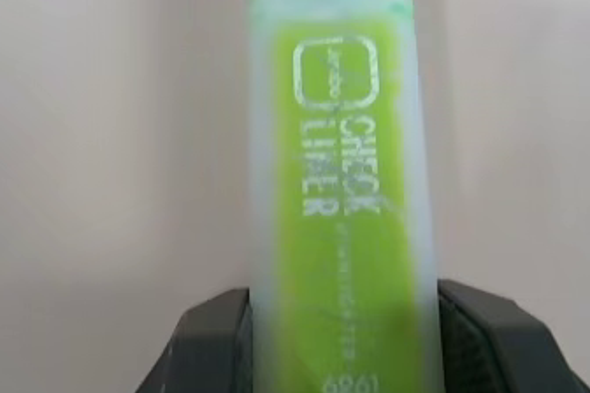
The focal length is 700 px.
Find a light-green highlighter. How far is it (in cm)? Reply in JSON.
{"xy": [338, 204], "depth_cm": 8.4}
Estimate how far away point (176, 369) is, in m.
0.07
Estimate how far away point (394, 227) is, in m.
0.08
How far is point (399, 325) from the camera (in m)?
0.08
